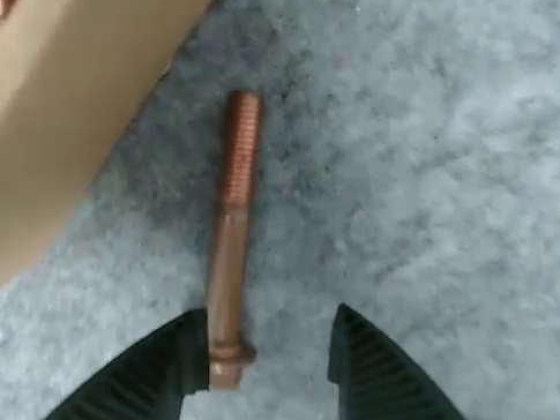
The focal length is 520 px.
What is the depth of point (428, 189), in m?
0.14
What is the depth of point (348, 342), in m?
0.11
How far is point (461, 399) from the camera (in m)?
0.15
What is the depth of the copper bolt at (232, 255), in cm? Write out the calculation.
Physical span ~ 7.6 cm
Edge pixels: (228, 389), (238, 92)
Apparent span = sqrt((238 - 228)**2 + (389 - 92)**2) = 297 px
Distance from the camera = focal length * physical span / apparent span = 520 * 7.6 / 297 = 13.3 cm
